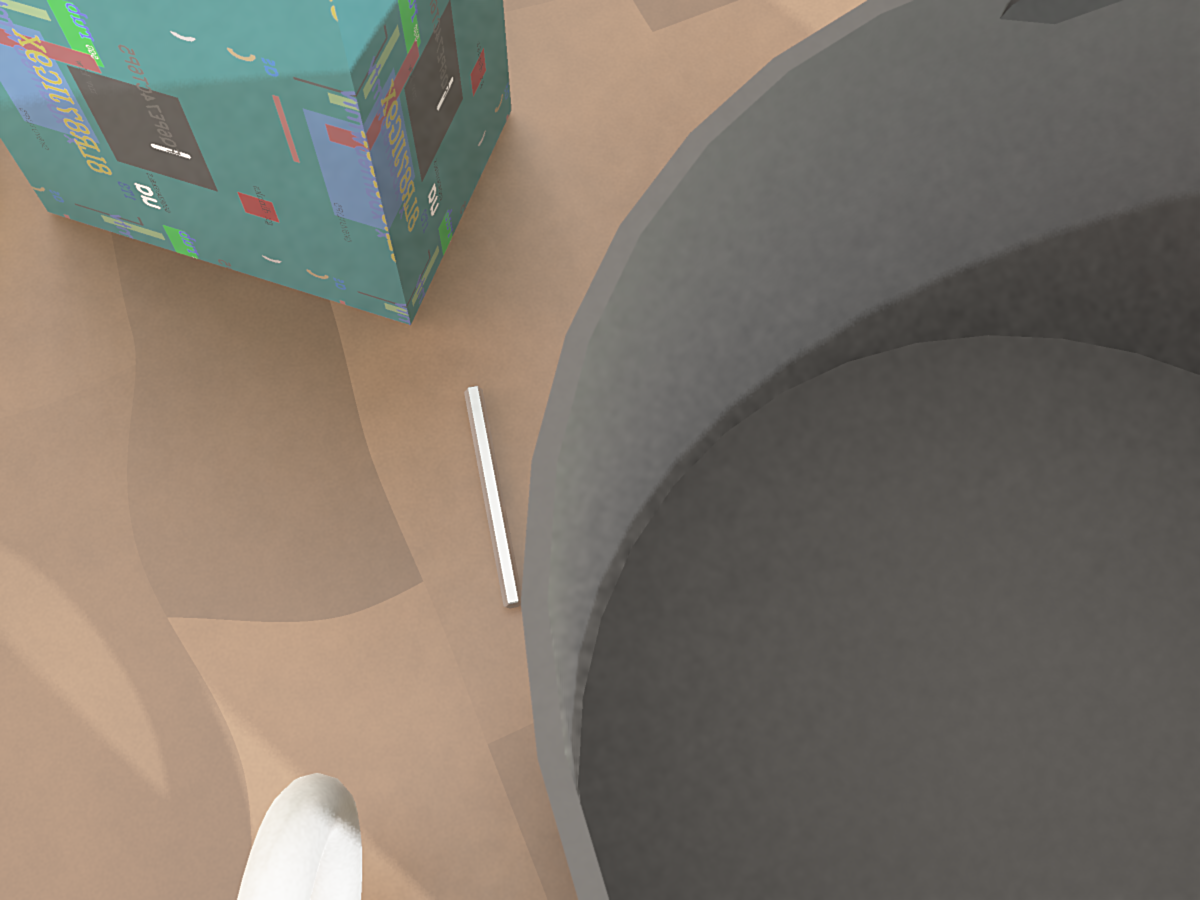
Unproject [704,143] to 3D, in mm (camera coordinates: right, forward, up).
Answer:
(14, 172, 41)

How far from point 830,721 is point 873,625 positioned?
0.071ft

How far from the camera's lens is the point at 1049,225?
0.825 ft

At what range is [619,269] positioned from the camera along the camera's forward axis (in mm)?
164

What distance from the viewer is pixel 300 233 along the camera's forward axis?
27.1 cm

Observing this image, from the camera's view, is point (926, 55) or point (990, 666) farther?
point (990, 666)

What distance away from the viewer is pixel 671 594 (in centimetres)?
26.2

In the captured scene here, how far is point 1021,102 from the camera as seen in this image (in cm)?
21.7

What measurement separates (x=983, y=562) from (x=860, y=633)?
3.0 cm

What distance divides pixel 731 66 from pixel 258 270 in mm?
127

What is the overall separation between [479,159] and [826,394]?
97mm

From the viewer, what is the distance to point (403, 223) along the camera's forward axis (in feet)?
0.87

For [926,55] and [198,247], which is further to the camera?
[198,247]

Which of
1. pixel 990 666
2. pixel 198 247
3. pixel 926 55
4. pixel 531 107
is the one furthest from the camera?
pixel 531 107

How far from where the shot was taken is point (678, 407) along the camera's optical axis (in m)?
0.24

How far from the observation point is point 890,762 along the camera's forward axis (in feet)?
0.82

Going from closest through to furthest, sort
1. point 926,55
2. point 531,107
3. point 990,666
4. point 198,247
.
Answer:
point 926,55, point 990,666, point 198,247, point 531,107

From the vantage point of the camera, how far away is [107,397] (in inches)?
11.17

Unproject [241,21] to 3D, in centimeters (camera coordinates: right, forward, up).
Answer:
(-5.9, 21.3, 7.0)

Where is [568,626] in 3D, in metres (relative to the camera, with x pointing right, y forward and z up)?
(-0.005, 0.191, -0.026)

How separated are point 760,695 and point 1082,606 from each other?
6.8 cm

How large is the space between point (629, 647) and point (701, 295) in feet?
0.27
